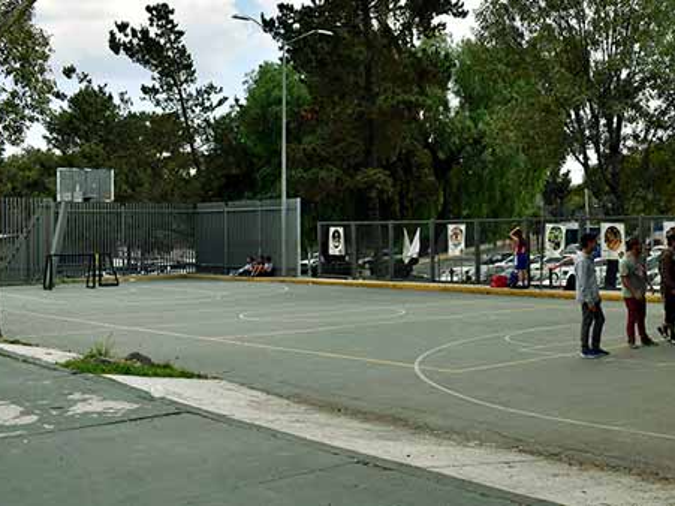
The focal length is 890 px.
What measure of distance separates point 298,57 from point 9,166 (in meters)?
35.8

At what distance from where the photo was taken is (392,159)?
43538 millimetres

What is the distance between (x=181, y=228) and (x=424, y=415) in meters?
33.5

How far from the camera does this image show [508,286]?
1101 inches

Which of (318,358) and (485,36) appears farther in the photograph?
(485,36)

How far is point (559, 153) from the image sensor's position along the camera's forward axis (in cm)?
3435

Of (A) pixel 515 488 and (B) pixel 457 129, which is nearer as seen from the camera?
(A) pixel 515 488

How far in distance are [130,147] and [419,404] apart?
57.5 metres

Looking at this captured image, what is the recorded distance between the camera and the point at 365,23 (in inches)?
1613

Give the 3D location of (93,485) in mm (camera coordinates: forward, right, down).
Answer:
(6230, -1696, 1619)

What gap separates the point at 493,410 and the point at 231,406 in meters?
2.82

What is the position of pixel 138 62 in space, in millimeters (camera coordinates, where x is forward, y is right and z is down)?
(60812, -13525, -12974)

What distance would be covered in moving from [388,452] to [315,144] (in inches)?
1430

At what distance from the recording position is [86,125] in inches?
2705

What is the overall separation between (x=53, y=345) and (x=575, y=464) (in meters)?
11.0

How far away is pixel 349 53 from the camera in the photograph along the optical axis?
4022 centimetres

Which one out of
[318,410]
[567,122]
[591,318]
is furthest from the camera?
[567,122]

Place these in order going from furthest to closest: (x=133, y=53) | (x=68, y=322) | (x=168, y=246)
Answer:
(x=133, y=53), (x=168, y=246), (x=68, y=322)

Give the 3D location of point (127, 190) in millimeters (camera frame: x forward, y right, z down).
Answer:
(62938, -14730, -4369)

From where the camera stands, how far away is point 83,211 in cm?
3801

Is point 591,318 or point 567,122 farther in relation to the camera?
point 567,122

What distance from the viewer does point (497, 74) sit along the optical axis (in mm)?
34691

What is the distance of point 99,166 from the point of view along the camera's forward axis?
65603 mm
